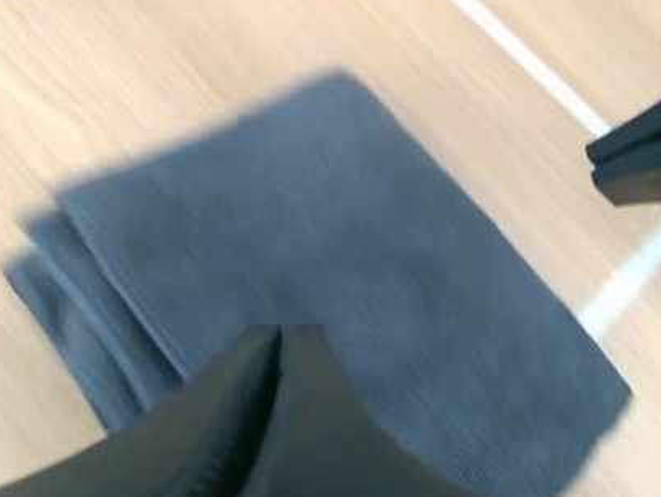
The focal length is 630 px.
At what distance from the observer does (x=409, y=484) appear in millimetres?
63

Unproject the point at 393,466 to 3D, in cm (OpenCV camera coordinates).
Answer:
(0.7, 2.2, 6.8)

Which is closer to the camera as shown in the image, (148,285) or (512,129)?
(148,285)

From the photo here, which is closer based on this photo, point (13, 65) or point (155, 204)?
point (155, 204)

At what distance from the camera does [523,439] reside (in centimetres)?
25.0

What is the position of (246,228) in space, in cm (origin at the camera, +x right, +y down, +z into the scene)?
(-3.2, -0.8, 24.8)

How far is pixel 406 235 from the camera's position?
27.0cm

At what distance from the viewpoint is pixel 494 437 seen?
0.247 metres

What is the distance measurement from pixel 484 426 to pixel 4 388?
17.4cm

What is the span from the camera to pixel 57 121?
0.867 feet

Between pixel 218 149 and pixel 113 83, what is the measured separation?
0.062 m

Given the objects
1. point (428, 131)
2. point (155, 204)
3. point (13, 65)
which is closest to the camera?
point (155, 204)

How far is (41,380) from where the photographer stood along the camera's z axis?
229 mm

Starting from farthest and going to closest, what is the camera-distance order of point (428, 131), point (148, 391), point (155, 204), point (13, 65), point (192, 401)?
point (428, 131), point (13, 65), point (155, 204), point (148, 391), point (192, 401)

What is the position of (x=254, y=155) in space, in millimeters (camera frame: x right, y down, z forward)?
(-31, -39, 262)

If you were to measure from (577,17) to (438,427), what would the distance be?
0.263m

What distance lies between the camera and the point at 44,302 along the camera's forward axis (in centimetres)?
22.5

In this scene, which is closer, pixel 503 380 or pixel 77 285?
pixel 77 285

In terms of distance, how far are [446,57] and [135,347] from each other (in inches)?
8.41

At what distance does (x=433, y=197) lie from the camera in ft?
0.920

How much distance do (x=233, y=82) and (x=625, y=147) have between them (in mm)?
184

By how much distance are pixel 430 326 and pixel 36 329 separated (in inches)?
5.81

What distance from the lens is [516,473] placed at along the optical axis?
0.244 metres
